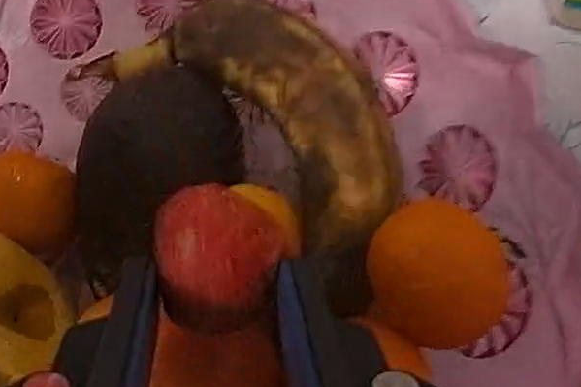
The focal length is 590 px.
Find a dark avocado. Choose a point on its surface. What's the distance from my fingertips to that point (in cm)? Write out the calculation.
Where the fingertips would meet: pixel (221, 282), depth ≈ 12.9 cm
Dark avocado: pixel (163, 132), depth ≈ 18.2 cm
Ahead = object depth - fingertip depth = 18.2 - 12.9 = 5.3 cm
Right of the fingertips ≈ -1.7 cm
Down from the fingertips ≈ -3.2 cm
Distance = √(ahead² + right² + down²) = √(5.3² + (-1.7)² + (-3.2)²) = 6.4 cm
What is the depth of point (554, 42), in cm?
23.8
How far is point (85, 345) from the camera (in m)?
0.093
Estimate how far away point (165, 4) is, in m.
0.227
